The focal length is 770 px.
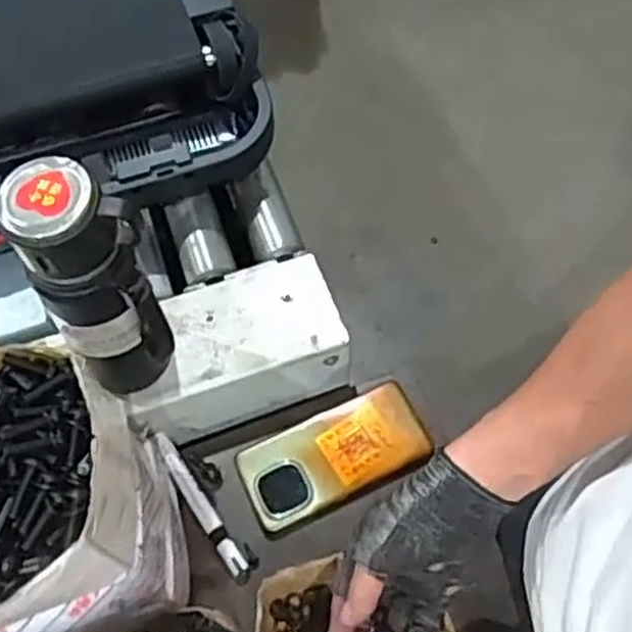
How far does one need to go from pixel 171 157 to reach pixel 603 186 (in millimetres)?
1302

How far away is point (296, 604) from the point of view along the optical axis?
64.7cm

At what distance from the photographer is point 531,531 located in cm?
58.1

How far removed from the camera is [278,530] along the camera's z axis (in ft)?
2.196

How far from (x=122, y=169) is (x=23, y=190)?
222mm

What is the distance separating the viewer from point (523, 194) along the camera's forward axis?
1708mm

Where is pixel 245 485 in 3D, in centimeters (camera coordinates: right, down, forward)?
(-6.2, 14.5, 68.6)

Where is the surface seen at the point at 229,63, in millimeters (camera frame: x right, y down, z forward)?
(-88, -256, 757)

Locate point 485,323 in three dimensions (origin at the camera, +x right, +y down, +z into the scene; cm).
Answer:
(33.6, 0.8, 154.5)

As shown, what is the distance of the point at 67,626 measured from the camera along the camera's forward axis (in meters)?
0.501

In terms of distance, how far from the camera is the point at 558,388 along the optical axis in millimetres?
482

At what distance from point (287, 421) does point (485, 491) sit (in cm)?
25.4

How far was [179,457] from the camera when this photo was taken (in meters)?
0.695

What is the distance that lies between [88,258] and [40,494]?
0.508ft

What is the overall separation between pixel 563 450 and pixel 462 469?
0.064 metres

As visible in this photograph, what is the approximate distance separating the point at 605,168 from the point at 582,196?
8.3 cm

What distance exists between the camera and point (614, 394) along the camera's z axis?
0.470 m

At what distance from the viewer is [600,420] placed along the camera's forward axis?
0.477 meters
